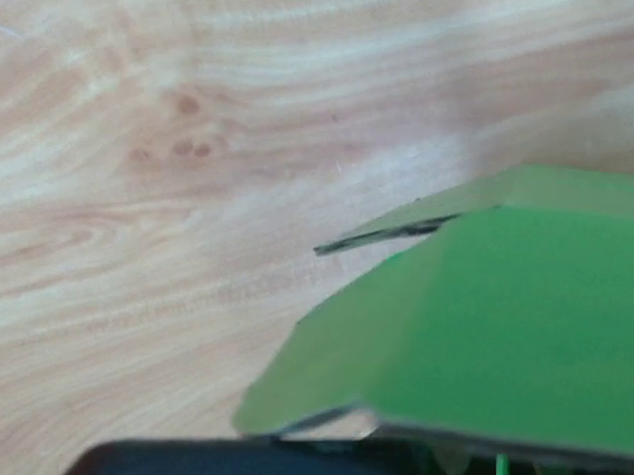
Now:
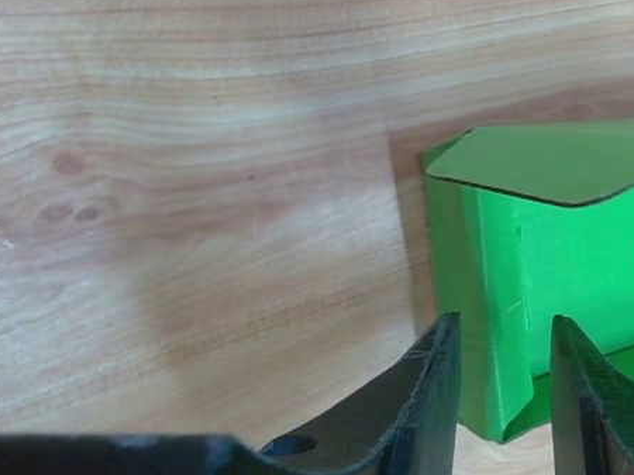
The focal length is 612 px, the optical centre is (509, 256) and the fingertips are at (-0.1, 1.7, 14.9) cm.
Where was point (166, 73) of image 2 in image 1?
[257, 16]
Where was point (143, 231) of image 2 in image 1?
[245, 168]
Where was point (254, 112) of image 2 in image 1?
[337, 49]
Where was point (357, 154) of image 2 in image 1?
[442, 91]
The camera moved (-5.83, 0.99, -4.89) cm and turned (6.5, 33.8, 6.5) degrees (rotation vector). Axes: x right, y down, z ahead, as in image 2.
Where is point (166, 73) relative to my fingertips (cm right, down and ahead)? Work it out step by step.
Same point in image 1: (257, 16)
Lens distortion: small
With the camera's turn undone = (257, 16) rotated by (-6.5, -33.8, -6.5) degrees = (-415, 42)
Parallax in x = -415 − 166 = -581 px
Pixels from centre = -415 − 509 = -924 px
Depth = (focal length × move right − pixels from centre × move ahead) / parallax = (612 × (-5.83) − (-924) × (-4.89)) / (-581) = (-3567.96 − 4518.36) / (-581) = -8086.32 / (-581) = 13.9 cm
Right of the camera = (x − centre x) × depth / focal length = (166 − 509) × 13.9 / 612 = -7.8 cm
Down from the camera = (y − centre y) × depth / focal length = (73 − 256) × 13.9 / 612 = -4.2 cm
Offset = (right, down, depth) − fingertips = (-7.8, -4.2, 13.9) − (-0.1, 1.7, 14.9) = (-7.7, -5.9, -1.0) cm
Between the fingers? no
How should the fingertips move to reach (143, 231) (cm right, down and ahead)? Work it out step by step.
Same point in image 1: (245, 168)
Lens distortion: small
With the camera's turn undone = (245, 168) rotated by (-6.5, -33.8, -6.5) degrees = (-442, 286)
Parallax in x = -442 − 143 = -585 px
Pixels from centre = -442 − 509 = -951 px
Depth = (focal length × move right − pixels from centre × move ahead) / parallax = (612 × (-5.83) − (-951) × (-4.89)) / (-585) = (-3567.96 − 4650.39) / (-585) = -8218.35 / (-585) = 14.0 cm
Right of the camera ≈ -8.5 cm
Down from the camera ≈ -0.6 cm
Offset = (right, down, depth) − fingertips = (-8.5, -0.6, 14.0) − (-0.1, 1.7, 14.9) = (-8.4, -2.3, -0.9) cm
Between the fingers? no
